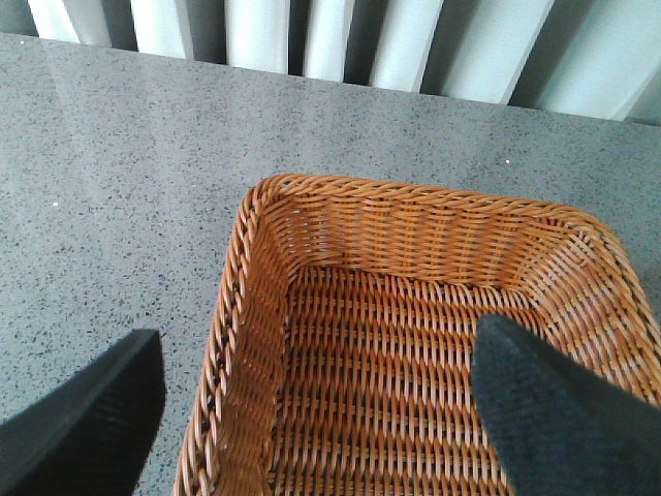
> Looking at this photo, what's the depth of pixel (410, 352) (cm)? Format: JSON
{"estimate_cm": 31.5}
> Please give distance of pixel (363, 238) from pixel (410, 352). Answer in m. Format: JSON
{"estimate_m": 0.080}
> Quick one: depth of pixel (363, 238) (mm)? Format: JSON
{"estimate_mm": 341}
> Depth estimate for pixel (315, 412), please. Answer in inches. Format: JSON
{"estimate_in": 11.3}
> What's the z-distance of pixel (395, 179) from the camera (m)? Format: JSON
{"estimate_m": 0.433}
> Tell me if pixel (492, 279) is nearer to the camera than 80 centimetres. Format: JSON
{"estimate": true}
